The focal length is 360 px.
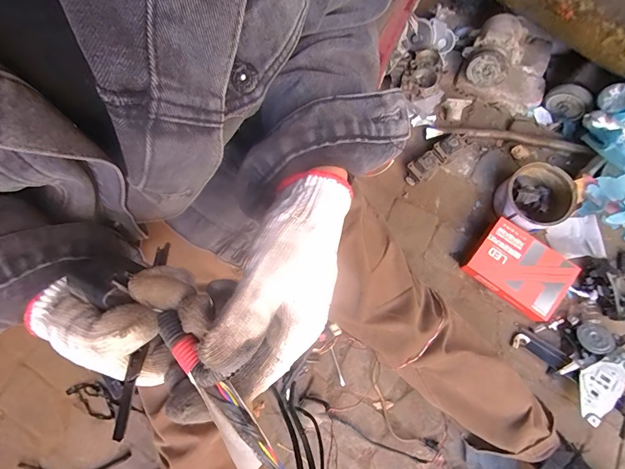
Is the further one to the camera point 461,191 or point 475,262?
point 461,191

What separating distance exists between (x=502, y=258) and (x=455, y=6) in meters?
0.738

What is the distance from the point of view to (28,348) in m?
0.913

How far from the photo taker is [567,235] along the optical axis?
0.892m

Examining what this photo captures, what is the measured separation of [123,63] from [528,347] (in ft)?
3.133

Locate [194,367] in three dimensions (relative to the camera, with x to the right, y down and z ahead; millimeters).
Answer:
(-65, 73, 196)

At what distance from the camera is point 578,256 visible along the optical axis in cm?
86.1

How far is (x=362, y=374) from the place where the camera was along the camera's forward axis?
84.6cm

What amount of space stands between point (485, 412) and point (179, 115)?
2.464 feet

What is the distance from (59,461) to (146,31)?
104.6cm

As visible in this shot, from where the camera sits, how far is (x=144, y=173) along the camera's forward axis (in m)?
0.189

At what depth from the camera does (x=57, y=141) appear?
0.701 feet

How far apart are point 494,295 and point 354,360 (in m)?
0.378

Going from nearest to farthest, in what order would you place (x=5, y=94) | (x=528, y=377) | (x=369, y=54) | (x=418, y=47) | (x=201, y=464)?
(x=5, y=94)
(x=369, y=54)
(x=201, y=464)
(x=528, y=377)
(x=418, y=47)

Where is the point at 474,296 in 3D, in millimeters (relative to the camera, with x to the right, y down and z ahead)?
(397, 153, 877)

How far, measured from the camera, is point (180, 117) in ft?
0.576

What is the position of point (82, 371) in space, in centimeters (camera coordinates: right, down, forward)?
(-56.5, 33.7, 87.7)

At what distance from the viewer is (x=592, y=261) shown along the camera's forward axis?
852mm

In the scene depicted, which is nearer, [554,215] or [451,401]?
[451,401]

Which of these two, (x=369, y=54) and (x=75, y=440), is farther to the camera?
(x=75, y=440)

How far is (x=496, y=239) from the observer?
847 mm

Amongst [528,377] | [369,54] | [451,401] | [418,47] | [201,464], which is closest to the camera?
[369,54]

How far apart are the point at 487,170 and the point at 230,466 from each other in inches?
34.95
